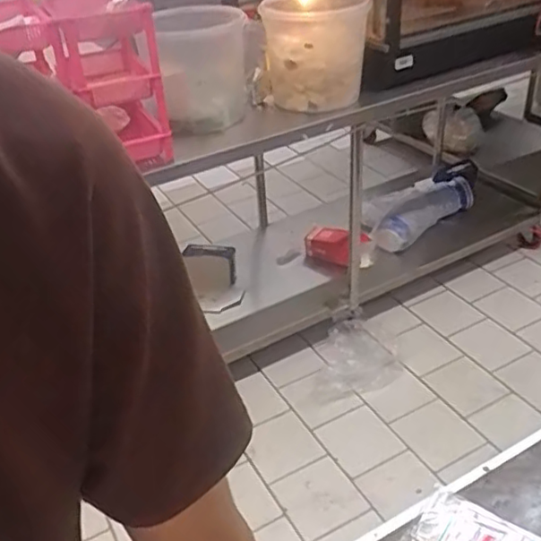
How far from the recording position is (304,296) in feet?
7.191

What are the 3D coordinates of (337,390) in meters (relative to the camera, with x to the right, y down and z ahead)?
(0.208, 0.376, 1.960)

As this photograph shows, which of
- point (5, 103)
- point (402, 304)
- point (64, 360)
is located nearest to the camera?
point (5, 103)

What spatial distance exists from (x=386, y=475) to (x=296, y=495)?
252 mm

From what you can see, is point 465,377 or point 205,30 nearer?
point 205,30

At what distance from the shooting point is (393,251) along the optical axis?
2.310 metres

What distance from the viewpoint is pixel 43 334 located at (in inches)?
9.37

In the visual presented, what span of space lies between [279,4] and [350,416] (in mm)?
1196

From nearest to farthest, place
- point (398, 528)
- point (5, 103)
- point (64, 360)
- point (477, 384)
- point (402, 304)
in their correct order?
point (5, 103) < point (64, 360) < point (398, 528) < point (477, 384) < point (402, 304)

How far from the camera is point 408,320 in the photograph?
2.189m

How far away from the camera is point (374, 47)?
1696 mm

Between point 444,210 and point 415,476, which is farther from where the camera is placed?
point 444,210

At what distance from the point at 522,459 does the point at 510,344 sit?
1.390 m

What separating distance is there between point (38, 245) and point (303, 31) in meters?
1.563

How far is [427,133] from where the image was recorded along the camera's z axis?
2800 millimetres

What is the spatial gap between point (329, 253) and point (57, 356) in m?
1.963

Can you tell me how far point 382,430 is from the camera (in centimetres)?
180.6

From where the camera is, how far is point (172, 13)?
1.613m

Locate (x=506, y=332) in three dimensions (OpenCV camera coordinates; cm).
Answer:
(80.7, 21.3, 215.3)

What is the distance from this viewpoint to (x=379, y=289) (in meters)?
2.363

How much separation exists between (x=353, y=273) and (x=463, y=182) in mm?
612

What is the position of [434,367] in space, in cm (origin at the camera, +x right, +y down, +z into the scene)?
(51.8, 30.6, 198.1)

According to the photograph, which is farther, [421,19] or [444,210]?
[444,210]
